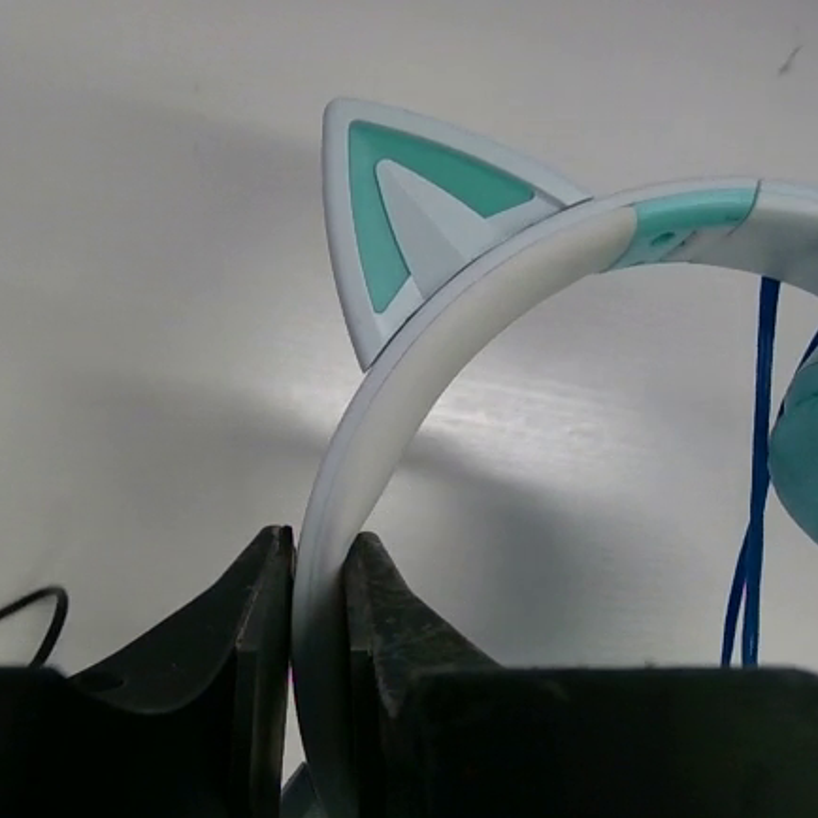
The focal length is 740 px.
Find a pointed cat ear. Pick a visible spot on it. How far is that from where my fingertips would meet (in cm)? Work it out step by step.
Where the fingertips would meet: at (319, 543), depth: about 14.9 cm
Pointed cat ear: at (425, 196), depth: about 12.5 cm
Ahead = object depth - fingertip depth = 12.5 - 14.9 = -2.4 cm
Right of the fingertips: about 1.9 cm
Down from the fingertips: about -6.1 cm
Straight-line distance = sqrt(ahead^2 + right^2 + down^2) = sqrt((-2.4)^2 + 1.9^2 + (-6.1)^2) = 6.8 cm
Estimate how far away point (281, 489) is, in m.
0.249
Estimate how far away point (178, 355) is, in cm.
24.8
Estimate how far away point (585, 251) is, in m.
0.126
